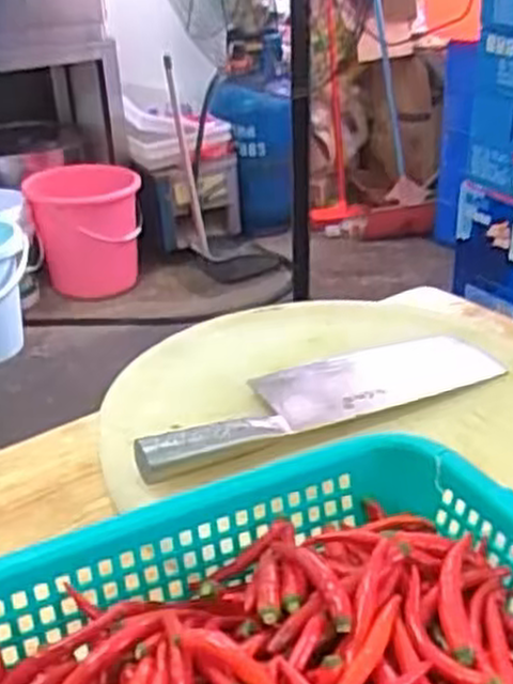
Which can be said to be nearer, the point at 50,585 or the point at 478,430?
the point at 50,585

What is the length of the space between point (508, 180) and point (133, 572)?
1.371m

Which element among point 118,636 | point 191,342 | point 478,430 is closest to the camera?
point 118,636

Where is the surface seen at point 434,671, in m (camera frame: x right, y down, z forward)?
(0.077, 0.143, 0.357)

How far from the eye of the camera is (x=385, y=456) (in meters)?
0.489

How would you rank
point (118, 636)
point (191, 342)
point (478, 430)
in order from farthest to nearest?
point (191, 342) > point (478, 430) > point (118, 636)

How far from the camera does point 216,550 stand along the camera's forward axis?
46.6cm

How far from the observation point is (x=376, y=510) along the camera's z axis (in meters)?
0.489

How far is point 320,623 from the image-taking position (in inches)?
15.01

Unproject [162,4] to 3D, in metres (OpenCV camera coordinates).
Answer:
(-0.262, -0.960, 2.562)

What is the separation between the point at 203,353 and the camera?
0.760 meters

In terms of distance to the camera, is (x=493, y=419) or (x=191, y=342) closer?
(x=493, y=419)

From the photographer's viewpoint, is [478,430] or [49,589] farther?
[478,430]

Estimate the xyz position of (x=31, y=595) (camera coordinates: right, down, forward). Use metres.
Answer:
(-0.110, 0.126, 0.422)

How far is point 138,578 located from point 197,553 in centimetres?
3.4

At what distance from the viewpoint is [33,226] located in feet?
8.960

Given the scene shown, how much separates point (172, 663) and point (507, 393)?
0.399 metres

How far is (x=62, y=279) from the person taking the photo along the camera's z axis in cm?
280.3

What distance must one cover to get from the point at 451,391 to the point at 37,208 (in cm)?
220.7

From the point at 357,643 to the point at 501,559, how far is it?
0.109m

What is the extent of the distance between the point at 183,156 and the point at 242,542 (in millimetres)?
2382

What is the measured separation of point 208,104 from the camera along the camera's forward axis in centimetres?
283.2

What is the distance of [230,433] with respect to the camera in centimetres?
61.0
